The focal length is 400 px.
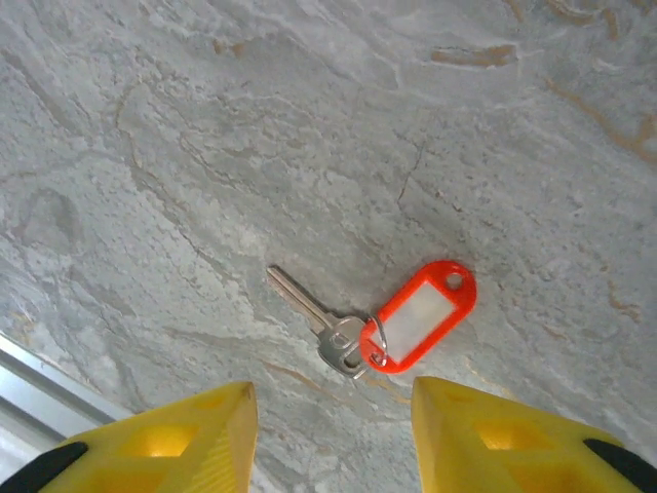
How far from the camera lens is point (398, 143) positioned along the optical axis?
13.1 cm

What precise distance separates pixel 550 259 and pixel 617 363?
0.041 metres

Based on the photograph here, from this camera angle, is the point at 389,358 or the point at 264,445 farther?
the point at 264,445

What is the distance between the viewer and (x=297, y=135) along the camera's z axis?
0.455 ft

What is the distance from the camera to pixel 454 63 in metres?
0.121

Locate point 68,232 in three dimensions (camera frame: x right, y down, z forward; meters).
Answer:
(-0.115, -0.006, 0.175)

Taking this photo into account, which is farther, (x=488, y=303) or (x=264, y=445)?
(x=264, y=445)

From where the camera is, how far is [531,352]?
0.446 feet

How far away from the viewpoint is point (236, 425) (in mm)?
77

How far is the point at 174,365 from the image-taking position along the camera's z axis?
177mm

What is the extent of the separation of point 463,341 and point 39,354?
0.202 metres

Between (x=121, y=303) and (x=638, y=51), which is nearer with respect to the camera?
(x=638, y=51)

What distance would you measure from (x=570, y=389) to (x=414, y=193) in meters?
0.086

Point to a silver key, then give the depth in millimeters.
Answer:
(313,313), 152 millimeters

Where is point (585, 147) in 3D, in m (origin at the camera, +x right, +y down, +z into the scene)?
(0.076, -0.029, 0.117)

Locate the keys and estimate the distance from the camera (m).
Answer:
(421, 313), 0.139 m

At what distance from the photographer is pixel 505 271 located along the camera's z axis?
0.432 feet

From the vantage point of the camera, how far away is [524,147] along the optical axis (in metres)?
0.122

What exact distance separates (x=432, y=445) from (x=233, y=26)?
5.42 inches
